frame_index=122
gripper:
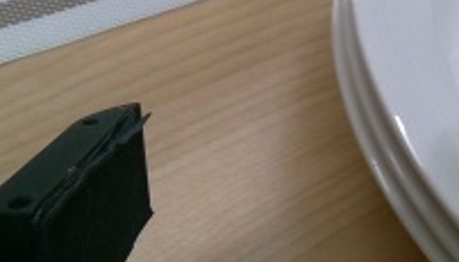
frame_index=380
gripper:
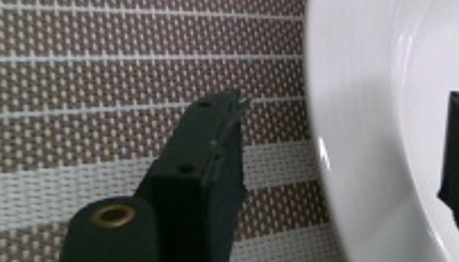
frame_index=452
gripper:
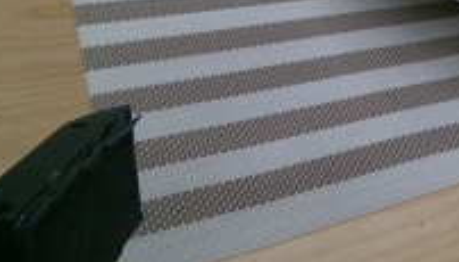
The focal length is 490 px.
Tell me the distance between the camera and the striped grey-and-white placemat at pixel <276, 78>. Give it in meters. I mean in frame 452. 0.203
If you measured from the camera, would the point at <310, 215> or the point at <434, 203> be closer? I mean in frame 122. point at <434, 203>
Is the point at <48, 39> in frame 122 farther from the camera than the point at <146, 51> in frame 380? Yes.
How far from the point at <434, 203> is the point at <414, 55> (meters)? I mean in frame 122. 0.040
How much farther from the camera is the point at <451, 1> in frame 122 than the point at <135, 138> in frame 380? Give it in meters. 0.034
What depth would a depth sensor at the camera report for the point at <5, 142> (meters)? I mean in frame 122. 0.155
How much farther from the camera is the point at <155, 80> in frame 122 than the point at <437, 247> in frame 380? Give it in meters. 0.083
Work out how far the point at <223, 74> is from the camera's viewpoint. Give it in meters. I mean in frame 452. 0.201
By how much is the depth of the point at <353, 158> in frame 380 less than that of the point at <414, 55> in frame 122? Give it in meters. 0.040
